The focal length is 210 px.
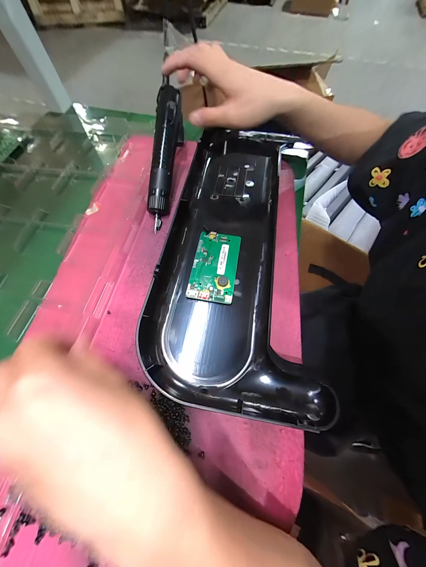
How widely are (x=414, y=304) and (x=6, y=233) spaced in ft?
1.790

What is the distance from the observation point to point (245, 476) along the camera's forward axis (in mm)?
197

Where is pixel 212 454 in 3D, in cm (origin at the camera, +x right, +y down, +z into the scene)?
(0.0, 16.9, 20.4)

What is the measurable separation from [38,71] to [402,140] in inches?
26.48

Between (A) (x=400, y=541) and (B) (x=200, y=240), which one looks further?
(B) (x=200, y=240)

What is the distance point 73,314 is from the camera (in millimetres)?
269

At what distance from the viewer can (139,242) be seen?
12.34 inches

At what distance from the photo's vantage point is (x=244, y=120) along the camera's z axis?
10.84 inches

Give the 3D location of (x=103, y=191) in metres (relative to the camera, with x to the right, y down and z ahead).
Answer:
(-0.192, -0.162, 0.361)

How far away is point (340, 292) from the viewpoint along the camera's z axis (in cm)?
42.0

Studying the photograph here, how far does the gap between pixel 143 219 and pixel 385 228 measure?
0.375 metres

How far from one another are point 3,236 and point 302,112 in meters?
0.471

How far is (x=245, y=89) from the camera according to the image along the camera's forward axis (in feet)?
0.835

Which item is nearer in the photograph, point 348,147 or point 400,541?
point 400,541

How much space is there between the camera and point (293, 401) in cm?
21.3

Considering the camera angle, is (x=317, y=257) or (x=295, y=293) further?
(x=317, y=257)

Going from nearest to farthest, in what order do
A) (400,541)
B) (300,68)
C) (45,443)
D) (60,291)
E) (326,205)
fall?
(45,443), (400,541), (60,291), (326,205), (300,68)

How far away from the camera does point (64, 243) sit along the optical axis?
12.00 inches

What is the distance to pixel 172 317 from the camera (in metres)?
0.263

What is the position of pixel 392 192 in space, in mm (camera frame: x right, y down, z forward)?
(253, -129, 291)

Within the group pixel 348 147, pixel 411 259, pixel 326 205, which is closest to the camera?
pixel 411 259

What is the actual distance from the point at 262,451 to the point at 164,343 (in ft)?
0.490

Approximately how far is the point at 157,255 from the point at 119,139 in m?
0.308
